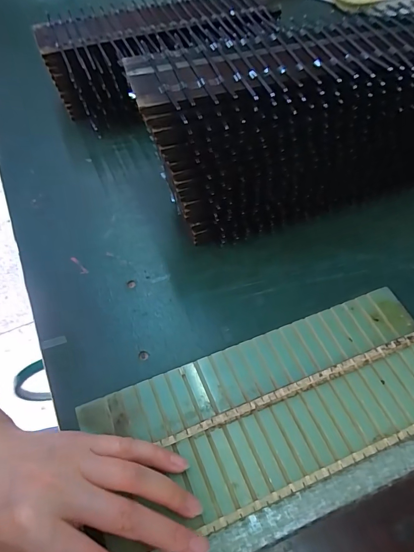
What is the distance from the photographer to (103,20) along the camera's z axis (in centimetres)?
43.3

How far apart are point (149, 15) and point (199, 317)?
1.210 ft

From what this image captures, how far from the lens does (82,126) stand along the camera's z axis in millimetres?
443

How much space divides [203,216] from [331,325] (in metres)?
0.143

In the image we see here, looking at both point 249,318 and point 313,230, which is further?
point 313,230

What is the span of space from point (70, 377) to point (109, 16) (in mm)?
412

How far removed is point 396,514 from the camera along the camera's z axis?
0.669 ft

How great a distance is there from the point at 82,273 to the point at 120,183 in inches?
4.77

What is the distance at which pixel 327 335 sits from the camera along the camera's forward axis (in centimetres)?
28.0

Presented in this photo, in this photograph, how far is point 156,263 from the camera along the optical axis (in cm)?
32.5

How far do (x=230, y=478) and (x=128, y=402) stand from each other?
3.52 inches

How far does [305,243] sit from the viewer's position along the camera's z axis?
0.336 m

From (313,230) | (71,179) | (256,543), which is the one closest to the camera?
(256,543)

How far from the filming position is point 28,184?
1.258 ft

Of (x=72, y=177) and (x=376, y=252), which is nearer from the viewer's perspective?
(x=376, y=252)

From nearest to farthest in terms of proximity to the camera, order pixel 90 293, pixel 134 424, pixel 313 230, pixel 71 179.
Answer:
pixel 134 424 → pixel 90 293 → pixel 313 230 → pixel 71 179

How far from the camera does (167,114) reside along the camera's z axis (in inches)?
9.76

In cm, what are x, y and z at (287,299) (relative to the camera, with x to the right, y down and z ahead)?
(7.0, 2.3, 30.2)

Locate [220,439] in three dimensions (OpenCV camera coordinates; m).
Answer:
(0.010, 0.113, 0.227)

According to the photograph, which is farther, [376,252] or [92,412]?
[376,252]

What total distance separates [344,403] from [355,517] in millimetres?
71

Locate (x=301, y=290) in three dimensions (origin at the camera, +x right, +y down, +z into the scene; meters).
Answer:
(0.083, 0.015, 0.309)

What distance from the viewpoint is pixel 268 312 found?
0.958 feet
